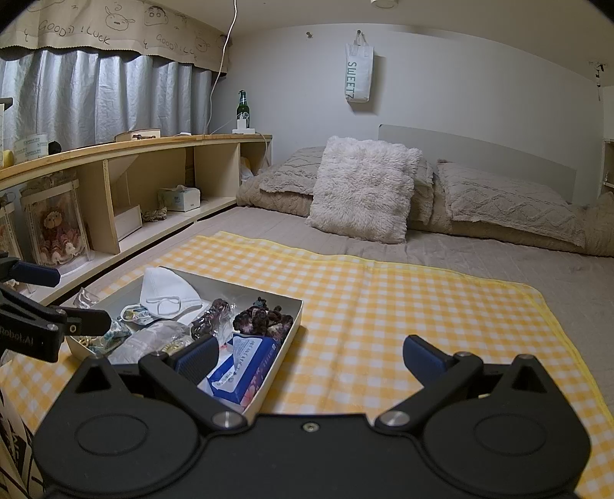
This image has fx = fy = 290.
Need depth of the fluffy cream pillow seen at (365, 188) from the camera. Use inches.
36

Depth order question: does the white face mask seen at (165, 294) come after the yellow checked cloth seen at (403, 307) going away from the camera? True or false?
false

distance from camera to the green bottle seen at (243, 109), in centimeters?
132

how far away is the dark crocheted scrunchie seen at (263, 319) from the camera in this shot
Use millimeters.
412

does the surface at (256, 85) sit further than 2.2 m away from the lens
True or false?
false

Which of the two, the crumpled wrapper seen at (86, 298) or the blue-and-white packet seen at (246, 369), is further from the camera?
crumpled wrapper

